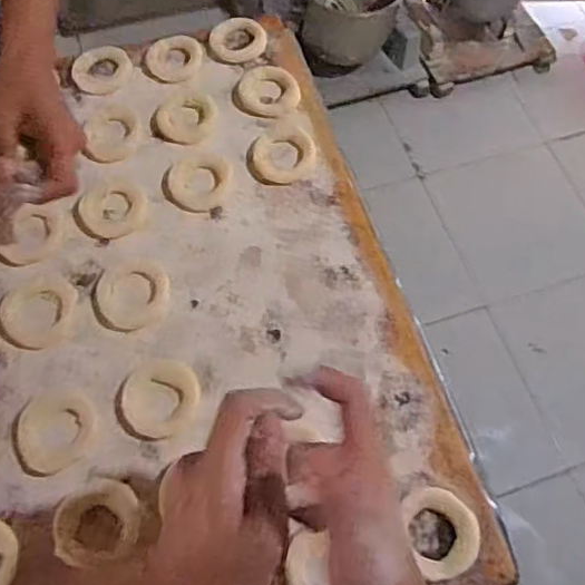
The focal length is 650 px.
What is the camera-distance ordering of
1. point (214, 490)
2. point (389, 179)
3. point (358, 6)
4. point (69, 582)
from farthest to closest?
1. point (389, 179)
2. point (358, 6)
3. point (69, 582)
4. point (214, 490)

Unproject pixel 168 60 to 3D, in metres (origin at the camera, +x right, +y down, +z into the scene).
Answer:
(-0.135, -0.255, 0.685)

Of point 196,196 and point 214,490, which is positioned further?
point 196,196

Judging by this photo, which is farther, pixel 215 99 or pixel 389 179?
pixel 389 179

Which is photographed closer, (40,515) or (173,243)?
(40,515)

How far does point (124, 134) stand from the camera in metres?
0.649

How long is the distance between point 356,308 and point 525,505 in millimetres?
1245

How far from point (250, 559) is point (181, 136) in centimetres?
42.2

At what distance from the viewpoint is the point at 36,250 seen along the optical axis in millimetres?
595

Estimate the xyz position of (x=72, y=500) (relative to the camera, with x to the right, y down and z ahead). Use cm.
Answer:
(-16.6, 15.3, 51.7)

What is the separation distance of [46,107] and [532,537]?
151.6cm

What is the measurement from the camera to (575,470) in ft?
5.136

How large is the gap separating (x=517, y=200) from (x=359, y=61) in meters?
0.628

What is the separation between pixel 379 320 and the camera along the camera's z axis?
0.589 meters

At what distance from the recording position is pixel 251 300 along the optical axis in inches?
23.24

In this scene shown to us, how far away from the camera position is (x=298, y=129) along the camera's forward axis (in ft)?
2.147

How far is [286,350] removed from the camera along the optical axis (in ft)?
1.886

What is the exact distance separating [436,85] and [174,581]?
70.19 inches

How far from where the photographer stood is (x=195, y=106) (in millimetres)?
666

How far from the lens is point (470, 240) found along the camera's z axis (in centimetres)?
194.4

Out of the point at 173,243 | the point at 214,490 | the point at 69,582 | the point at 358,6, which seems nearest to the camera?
the point at 214,490

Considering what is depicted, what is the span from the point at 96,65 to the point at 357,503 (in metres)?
0.536

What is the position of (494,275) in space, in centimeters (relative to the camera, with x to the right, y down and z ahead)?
(59.5, -6.0, 193.9)
